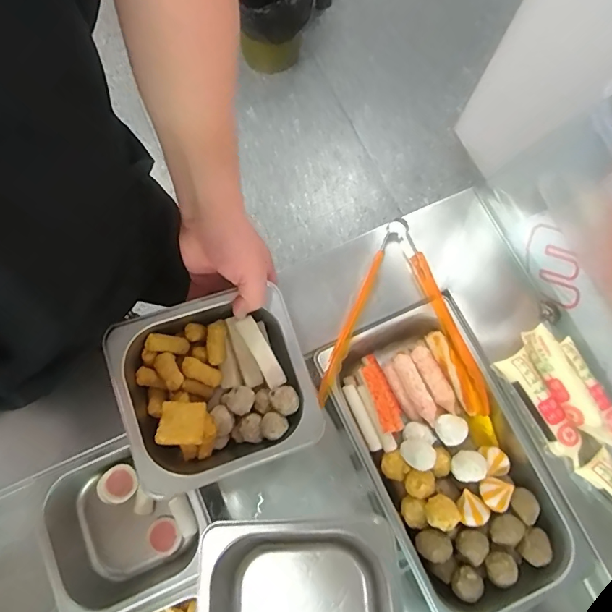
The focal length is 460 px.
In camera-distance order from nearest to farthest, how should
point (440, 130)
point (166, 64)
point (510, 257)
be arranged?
point (166, 64), point (510, 257), point (440, 130)

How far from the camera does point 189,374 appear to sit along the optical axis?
0.437 metres

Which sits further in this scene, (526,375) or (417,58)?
(417,58)

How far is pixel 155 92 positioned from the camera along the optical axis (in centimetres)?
35.4

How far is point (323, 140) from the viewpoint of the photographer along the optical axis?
1.499 meters

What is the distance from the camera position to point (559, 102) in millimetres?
1259

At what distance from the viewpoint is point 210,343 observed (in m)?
0.444

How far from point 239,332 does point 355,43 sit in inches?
56.96

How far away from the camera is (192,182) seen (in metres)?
0.385

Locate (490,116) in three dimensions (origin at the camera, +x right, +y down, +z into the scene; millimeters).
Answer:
(557, -573, 1417)

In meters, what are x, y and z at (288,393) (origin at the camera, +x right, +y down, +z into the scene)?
(-0.018, 0.082, 0.428)

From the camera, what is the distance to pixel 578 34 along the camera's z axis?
1135 mm

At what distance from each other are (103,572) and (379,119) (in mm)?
1458

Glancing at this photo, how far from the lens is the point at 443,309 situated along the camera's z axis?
21.44 inches

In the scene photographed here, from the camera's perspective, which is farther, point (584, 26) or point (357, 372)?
point (584, 26)

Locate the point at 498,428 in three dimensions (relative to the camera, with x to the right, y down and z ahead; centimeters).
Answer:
(22.0, 14.2, 53.9)

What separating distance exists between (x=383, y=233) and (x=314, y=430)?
251 mm

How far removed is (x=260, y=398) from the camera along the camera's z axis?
0.442 metres

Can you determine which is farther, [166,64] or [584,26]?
[584,26]

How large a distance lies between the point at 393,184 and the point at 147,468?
1.252m

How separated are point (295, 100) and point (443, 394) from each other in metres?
1.284

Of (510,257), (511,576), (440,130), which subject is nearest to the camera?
(511,576)

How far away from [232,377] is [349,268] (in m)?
0.192
